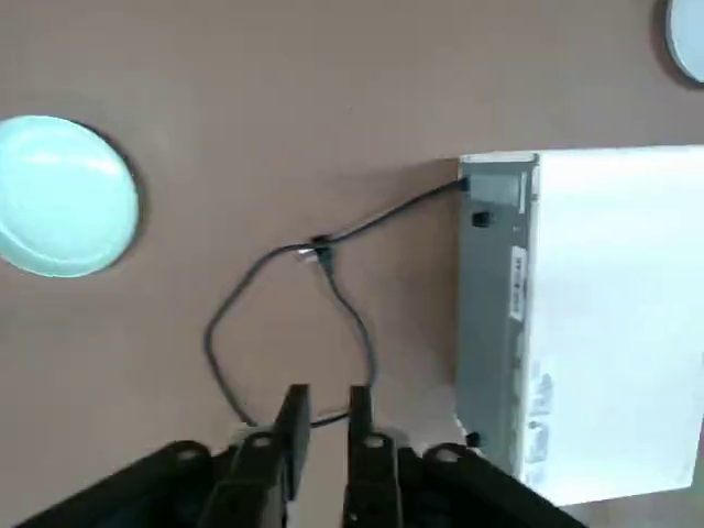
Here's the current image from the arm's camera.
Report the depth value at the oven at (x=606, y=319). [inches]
15.4 inches
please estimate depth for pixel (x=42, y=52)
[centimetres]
47.0 centimetres
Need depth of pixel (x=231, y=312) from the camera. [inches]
22.1 inches
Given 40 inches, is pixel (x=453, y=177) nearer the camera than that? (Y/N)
Y
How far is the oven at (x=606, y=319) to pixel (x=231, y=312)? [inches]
16.9 inches
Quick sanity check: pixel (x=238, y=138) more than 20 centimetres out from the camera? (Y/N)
Y
